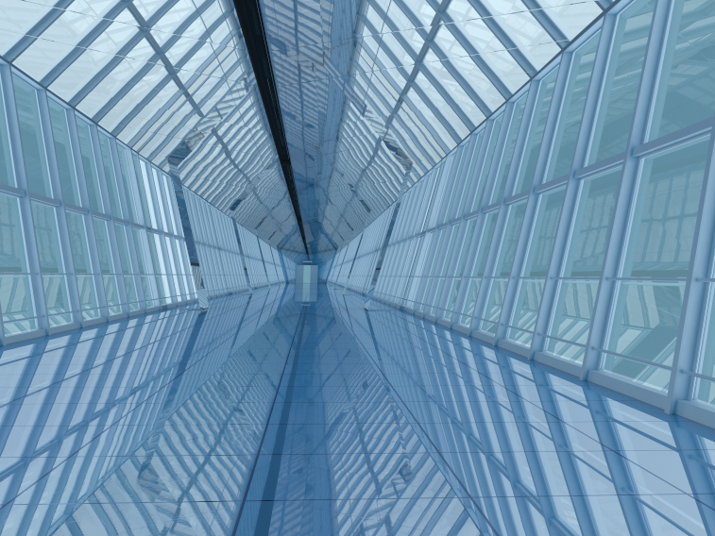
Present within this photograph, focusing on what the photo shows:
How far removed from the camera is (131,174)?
24.0 metres

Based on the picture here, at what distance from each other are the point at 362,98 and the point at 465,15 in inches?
168

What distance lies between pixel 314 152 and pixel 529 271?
356 inches

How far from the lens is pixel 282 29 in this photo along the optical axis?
28.8 feet

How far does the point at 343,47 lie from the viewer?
10014 mm

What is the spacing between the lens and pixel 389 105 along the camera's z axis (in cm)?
1460

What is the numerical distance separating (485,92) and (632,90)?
1950 cm

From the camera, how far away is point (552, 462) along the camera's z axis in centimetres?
479

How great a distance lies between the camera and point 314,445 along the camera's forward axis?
524cm

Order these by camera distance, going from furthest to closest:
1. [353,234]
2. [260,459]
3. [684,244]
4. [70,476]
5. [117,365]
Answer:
[353,234] → [684,244] → [117,365] → [260,459] → [70,476]

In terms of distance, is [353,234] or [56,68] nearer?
[56,68]

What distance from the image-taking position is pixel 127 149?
2398 cm

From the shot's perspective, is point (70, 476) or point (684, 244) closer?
point (70, 476)

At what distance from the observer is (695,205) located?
1248 inches

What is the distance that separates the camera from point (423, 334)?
14691mm

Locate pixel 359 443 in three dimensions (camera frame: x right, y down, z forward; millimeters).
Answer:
(18, 980, 5297)

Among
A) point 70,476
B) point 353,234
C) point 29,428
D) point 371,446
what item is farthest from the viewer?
point 353,234

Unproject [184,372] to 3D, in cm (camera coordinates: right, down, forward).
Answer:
(-175, 98, 895)

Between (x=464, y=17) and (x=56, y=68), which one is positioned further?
(x=56, y=68)

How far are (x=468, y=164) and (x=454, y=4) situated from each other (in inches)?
460

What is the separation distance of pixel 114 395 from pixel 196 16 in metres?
3.86

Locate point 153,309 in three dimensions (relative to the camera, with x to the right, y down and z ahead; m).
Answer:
(-5.47, 0.99, 23.17)

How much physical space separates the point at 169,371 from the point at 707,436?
17.7ft
